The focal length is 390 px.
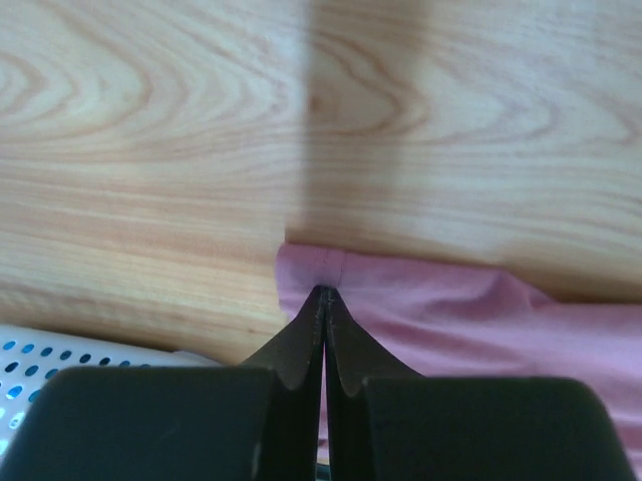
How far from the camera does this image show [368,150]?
0.10m

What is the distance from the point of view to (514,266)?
12.8cm

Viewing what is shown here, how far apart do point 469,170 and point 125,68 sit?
0.09 meters

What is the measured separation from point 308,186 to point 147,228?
68 millimetres

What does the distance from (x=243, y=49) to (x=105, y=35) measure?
34mm

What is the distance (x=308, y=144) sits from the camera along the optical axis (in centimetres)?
10.6

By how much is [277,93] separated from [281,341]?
60 millimetres

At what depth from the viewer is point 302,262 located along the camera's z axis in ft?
0.45

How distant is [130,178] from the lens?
0.416ft

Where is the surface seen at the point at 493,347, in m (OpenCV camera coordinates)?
(0.064, 0.040, 0.151)

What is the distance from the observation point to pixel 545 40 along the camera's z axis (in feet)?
0.26

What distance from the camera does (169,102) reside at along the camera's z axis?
0.338ft

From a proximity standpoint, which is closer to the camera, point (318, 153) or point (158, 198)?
point (318, 153)

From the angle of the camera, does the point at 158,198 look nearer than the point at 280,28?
No

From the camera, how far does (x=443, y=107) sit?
9.2 cm

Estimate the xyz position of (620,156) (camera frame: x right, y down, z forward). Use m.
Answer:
(0.071, -0.021, 0.093)

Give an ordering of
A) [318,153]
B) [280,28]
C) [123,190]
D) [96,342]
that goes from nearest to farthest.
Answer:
[280,28] < [318,153] < [123,190] < [96,342]
